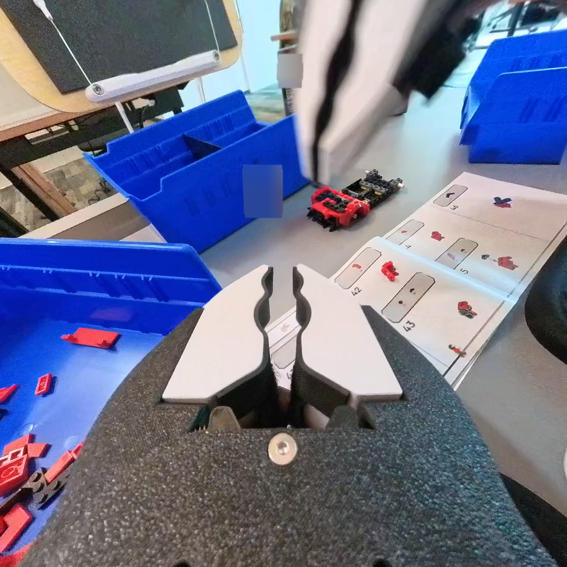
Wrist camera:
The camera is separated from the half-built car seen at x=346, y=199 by 11.3 in.
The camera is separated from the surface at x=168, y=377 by 2.7 in.
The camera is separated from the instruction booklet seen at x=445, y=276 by 8.3 in.
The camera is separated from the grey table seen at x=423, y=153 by 15.2 in.
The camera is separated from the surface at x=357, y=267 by 9.4 in.
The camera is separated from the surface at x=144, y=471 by 1.8 in.
